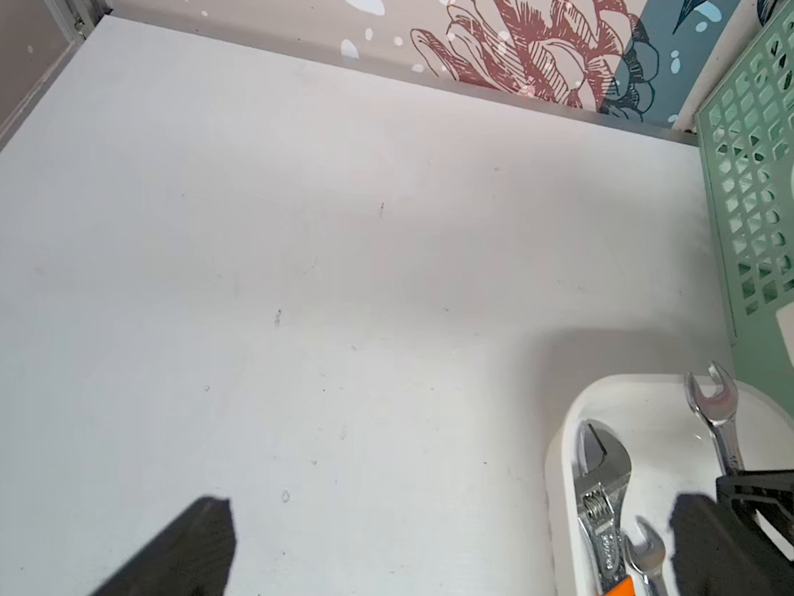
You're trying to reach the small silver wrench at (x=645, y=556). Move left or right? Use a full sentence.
Horizontally, the small silver wrench at (x=645, y=556) is offset from the gripper to the right.
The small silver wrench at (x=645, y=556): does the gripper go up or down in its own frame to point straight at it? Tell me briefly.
You'd move down.
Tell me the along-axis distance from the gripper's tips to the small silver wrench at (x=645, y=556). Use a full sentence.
For the fingertips to be even with the small silver wrench at (x=645, y=556), the arm must advance 5.0 in.
